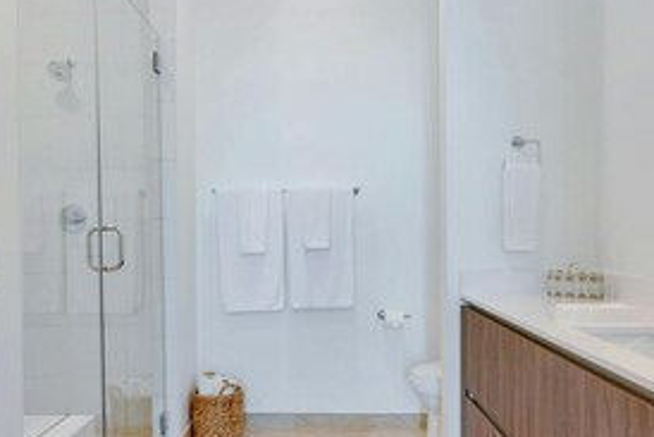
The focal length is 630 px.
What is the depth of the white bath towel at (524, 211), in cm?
248.2
